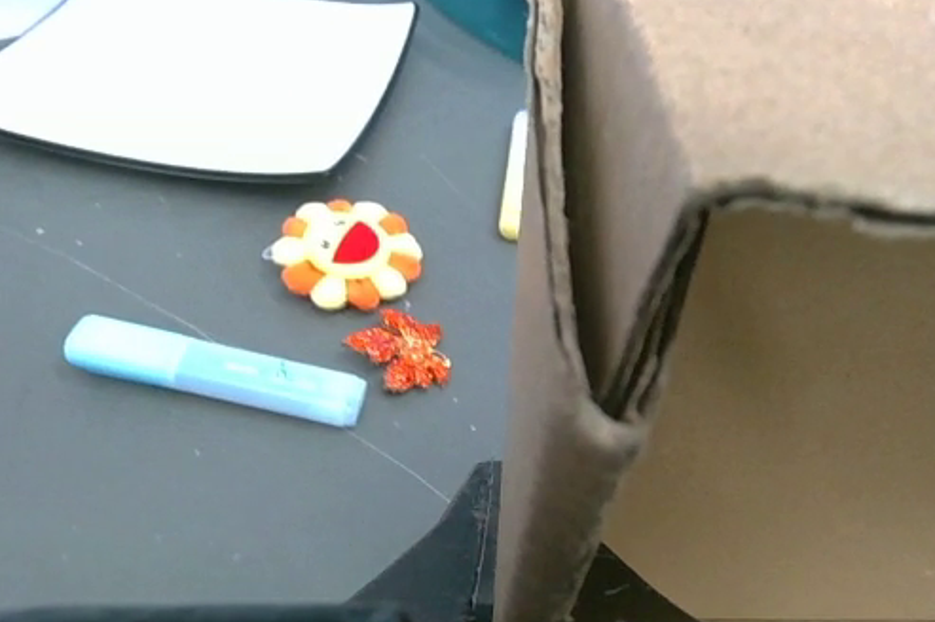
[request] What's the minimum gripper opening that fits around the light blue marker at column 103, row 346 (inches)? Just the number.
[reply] 0.8
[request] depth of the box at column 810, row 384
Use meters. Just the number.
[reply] 0.152
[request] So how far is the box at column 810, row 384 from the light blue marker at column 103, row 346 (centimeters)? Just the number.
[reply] 26.0
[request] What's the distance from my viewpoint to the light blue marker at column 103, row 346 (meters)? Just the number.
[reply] 0.288
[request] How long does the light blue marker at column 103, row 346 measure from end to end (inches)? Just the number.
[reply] 4.6
